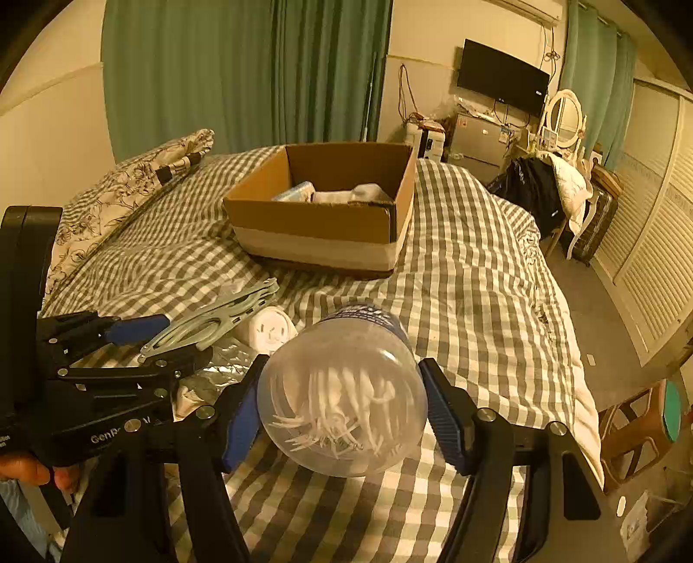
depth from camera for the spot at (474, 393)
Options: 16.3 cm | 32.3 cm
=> 16.3 cm
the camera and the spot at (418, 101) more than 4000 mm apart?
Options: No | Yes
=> No
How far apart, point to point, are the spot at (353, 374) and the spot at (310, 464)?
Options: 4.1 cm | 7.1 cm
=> 4.1 cm
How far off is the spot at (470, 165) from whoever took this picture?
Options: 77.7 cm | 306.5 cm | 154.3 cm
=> 154.3 cm
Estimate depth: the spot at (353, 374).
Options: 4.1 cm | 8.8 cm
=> 8.8 cm
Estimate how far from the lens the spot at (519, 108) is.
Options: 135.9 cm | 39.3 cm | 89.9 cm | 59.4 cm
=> 135.9 cm
